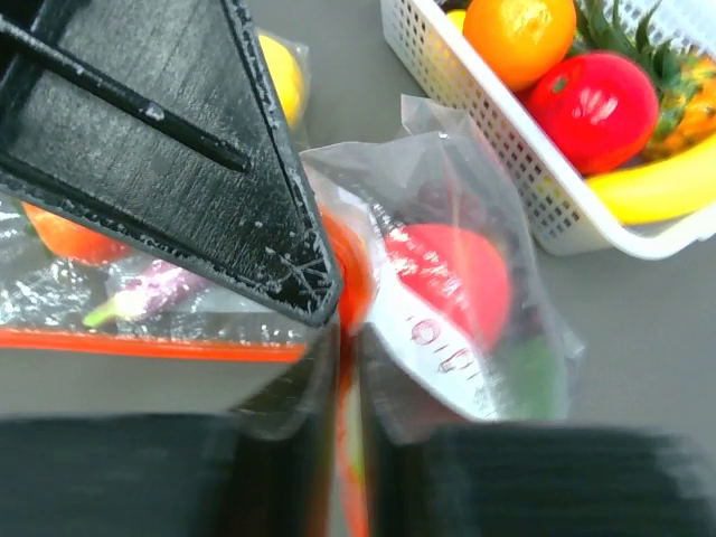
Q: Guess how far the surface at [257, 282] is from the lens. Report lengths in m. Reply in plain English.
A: 0.092 meters, roughly.
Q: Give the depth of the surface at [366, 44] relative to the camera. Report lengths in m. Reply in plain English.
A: Roughly 0.430 meters.
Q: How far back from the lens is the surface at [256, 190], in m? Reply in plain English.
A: Approximately 0.090 meters.
